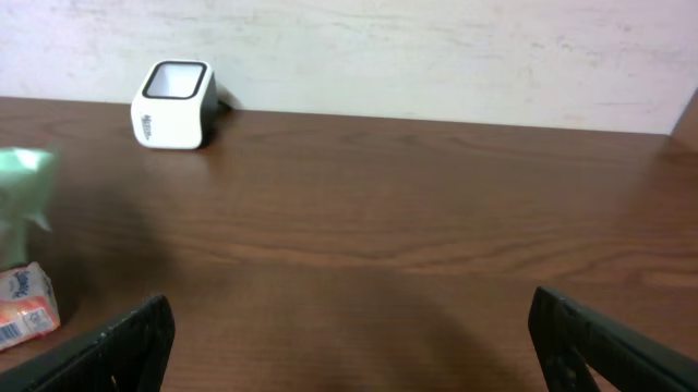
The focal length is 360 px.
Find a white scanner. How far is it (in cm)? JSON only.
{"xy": [173, 105], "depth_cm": 43.6}
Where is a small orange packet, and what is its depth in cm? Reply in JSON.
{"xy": [23, 305], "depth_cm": 23.5}
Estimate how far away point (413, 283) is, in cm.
30.0
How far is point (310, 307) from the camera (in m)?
0.276
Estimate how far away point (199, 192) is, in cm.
39.4
